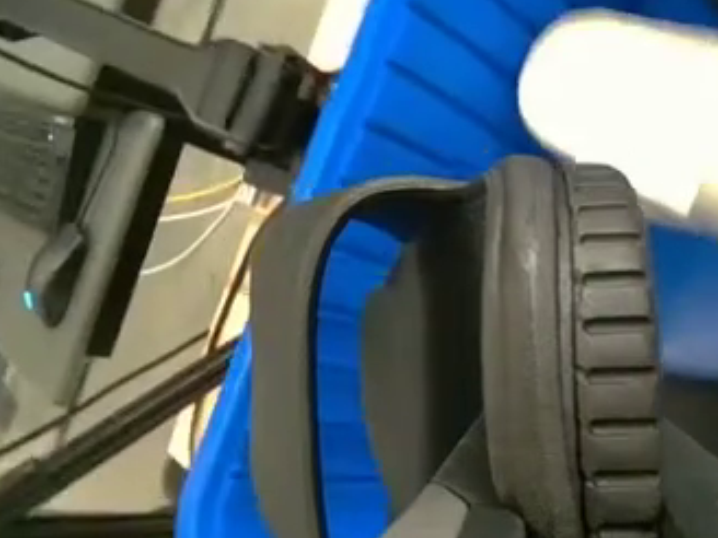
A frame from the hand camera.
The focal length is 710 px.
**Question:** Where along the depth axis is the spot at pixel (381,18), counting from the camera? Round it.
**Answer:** 36 cm

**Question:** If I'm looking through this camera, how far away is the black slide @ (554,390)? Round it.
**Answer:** 8 cm

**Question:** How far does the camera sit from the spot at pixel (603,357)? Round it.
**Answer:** 8 cm

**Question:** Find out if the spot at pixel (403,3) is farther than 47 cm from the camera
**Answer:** no

